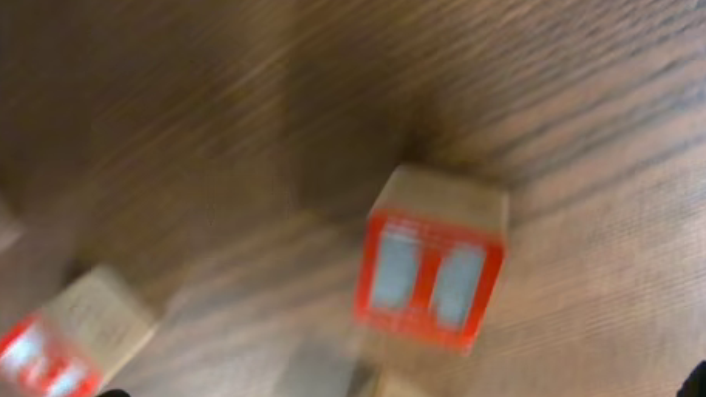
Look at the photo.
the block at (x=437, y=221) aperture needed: 2.9 cm
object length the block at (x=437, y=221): 4.0 cm
